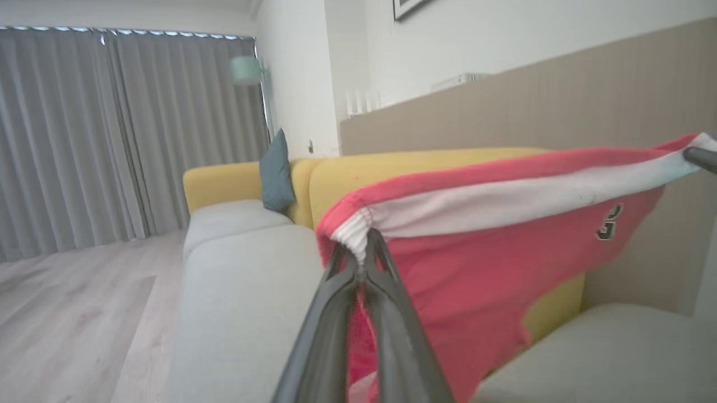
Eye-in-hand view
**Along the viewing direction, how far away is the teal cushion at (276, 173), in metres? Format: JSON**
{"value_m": 1.62}

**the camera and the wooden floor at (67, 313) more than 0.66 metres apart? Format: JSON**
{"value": true}

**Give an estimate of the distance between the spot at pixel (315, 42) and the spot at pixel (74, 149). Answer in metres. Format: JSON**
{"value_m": 2.54}

